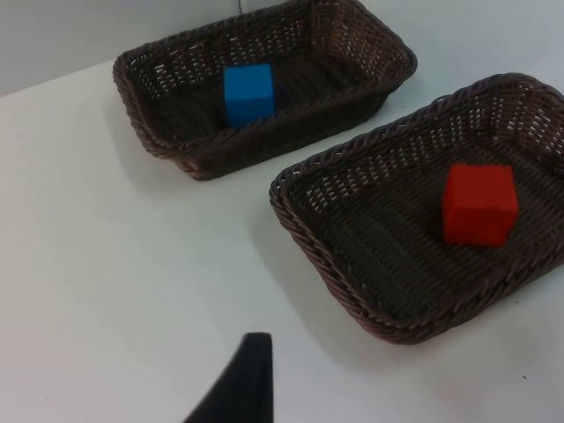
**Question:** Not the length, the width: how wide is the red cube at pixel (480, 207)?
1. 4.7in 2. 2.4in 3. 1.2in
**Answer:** 2

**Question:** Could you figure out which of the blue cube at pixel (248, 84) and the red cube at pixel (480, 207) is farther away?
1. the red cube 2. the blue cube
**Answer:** 2

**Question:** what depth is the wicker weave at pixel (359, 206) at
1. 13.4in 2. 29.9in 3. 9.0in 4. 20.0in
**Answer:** 4

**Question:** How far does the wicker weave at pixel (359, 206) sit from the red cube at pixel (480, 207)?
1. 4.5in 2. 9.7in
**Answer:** 1

